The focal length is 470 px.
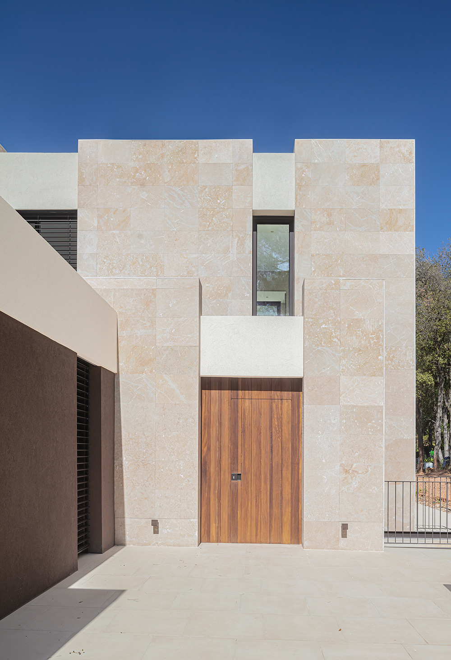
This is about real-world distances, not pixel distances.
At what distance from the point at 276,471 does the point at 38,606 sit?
4.56 meters

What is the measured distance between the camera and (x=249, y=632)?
209 inches

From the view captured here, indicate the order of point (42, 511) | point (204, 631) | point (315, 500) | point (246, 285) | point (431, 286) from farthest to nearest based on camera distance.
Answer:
point (431, 286)
point (246, 285)
point (315, 500)
point (42, 511)
point (204, 631)

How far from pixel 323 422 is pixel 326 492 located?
1250 mm

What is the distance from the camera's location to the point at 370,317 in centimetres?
883

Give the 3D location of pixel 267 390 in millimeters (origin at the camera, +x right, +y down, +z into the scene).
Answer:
(815, 1173, 9117)

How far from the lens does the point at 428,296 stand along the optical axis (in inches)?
971

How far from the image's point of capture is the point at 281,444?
29.5ft

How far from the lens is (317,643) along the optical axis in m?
5.09

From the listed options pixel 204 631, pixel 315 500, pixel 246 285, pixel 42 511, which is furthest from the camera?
pixel 246 285

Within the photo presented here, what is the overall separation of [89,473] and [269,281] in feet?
18.7

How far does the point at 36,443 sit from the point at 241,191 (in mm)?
7109

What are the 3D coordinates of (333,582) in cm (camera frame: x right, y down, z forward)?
(159, 372, 696)

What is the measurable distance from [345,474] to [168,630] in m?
4.37

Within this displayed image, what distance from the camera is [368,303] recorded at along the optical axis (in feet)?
29.0

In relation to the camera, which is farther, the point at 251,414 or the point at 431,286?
the point at 431,286

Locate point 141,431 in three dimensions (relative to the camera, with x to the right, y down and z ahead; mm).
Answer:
(-1586, 1918, 8891)

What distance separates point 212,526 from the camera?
29.2 feet

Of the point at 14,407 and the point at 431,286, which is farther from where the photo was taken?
the point at 431,286

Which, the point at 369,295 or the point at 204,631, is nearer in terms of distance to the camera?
the point at 204,631

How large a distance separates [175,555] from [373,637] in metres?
3.89

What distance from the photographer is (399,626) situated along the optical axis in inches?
218

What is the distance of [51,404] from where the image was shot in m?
6.77
